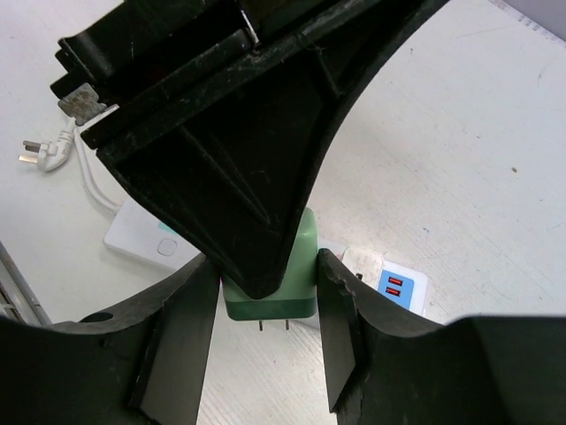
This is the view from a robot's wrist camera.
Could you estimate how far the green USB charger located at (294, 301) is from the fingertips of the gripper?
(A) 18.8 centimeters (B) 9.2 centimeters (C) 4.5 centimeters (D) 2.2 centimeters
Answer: (D) 2.2 centimeters
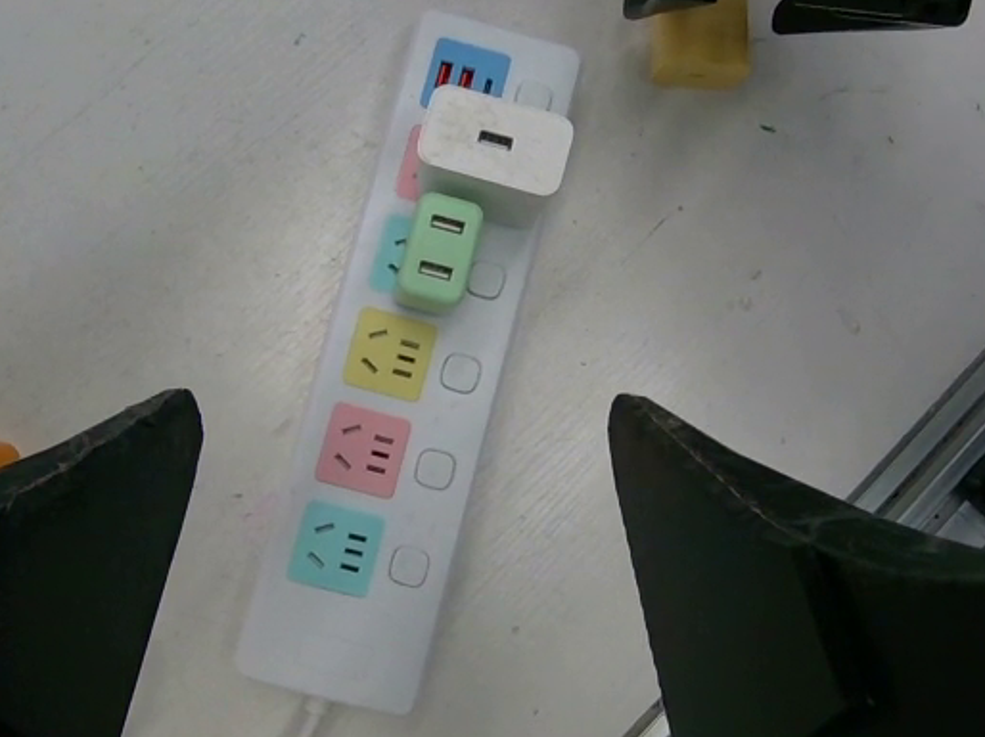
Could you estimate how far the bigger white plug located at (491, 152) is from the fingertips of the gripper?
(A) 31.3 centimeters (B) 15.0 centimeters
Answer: (B) 15.0 centimeters
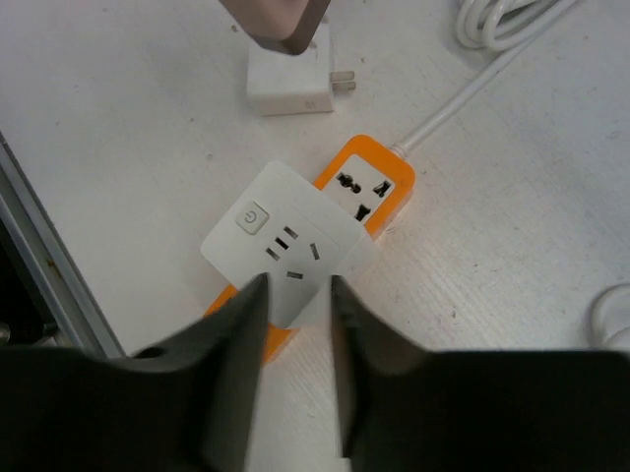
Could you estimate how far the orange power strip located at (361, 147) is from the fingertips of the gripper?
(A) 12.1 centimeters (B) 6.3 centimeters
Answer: (A) 12.1 centimeters
